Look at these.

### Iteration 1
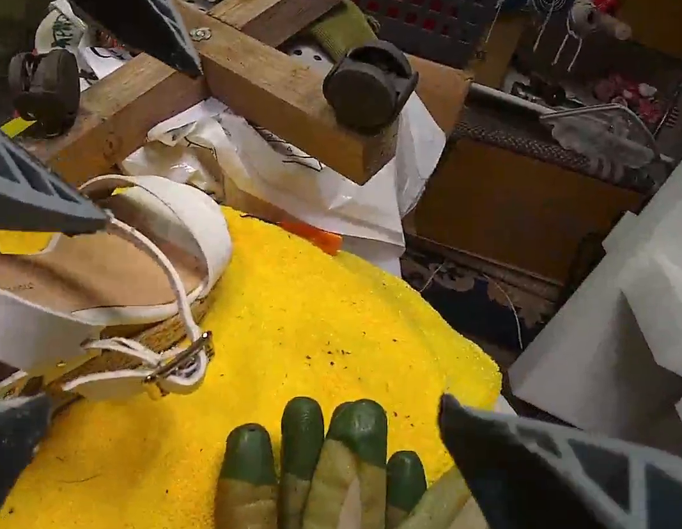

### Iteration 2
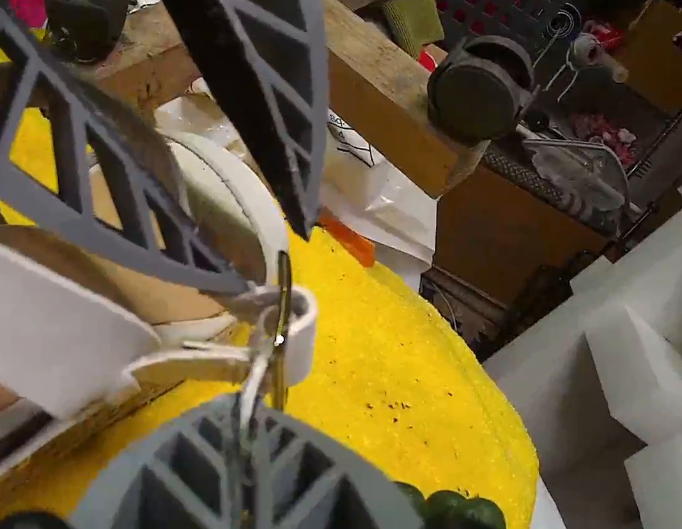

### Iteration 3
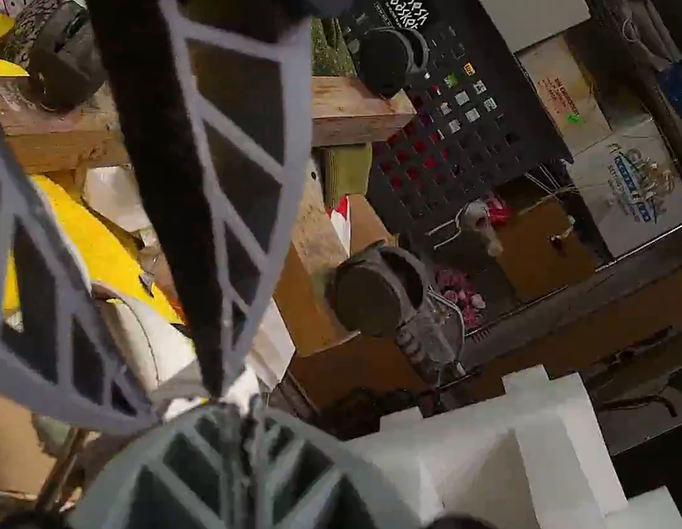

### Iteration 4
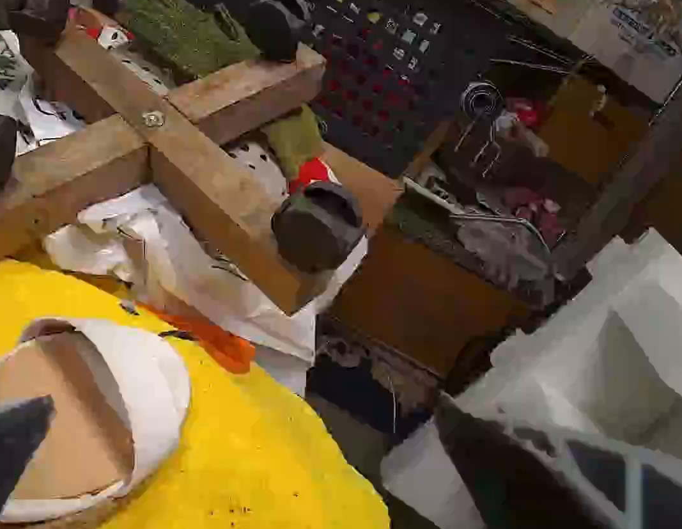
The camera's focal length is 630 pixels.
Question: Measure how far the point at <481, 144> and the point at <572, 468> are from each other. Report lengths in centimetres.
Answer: about 220.1 cm

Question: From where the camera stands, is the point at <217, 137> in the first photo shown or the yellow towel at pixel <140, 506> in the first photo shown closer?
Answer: the yellow towel at pixel <140, 506> in the first photo shown

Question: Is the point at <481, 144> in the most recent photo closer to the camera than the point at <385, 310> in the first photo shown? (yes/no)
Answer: no

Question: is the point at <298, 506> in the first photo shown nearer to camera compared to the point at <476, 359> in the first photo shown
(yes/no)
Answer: yes

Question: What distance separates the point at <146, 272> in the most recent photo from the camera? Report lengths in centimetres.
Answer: about 41.8 cm

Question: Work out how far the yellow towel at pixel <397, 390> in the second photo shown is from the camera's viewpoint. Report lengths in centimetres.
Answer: about 28.7 cm

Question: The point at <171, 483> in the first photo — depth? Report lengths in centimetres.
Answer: about 24.2 cm

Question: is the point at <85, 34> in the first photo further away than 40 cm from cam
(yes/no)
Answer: yes

